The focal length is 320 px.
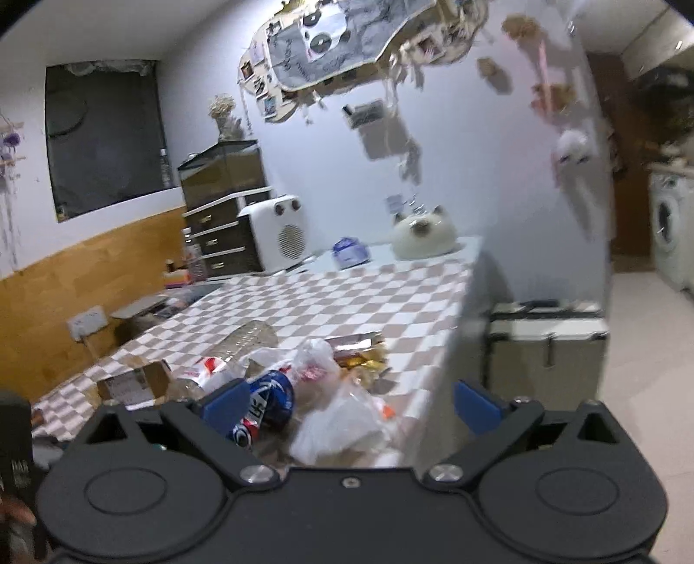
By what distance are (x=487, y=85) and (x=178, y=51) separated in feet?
4.964

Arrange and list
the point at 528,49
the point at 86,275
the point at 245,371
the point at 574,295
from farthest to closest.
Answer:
the point at 86,275 → the point at 574,295 → the point at 528,49 → the point at 245,371

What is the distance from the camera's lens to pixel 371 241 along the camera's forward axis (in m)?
1.115

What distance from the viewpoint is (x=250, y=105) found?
1.092 meters

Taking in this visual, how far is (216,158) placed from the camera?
102.1 centimetres

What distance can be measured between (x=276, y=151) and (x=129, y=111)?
947 millimetres

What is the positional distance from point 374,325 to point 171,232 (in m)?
1.306

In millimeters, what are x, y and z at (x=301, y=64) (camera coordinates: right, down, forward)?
(-188, -845, 918)

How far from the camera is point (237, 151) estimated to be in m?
1.052

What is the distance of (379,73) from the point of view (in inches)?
33.18

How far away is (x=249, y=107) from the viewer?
3.598 ft

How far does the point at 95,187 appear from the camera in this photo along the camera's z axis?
103.9 centimetres

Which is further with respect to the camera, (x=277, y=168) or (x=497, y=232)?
(x=277, y=168)

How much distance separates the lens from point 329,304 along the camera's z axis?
2.104 feet

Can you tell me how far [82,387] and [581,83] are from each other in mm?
1482

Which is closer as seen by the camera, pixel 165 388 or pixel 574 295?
pixel 165 388

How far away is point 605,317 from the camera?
2.723 ft

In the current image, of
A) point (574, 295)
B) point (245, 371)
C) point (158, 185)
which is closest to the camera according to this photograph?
point (245, 371)

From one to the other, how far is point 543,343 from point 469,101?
716 millimetres

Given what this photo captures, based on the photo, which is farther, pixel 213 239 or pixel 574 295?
pixel 213 239

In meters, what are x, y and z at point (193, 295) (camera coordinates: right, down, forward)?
(-0.607, -0.022, 1.114)

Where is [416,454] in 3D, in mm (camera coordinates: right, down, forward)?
(61, 150, 286)

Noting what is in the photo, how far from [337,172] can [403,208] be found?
0.269 meters
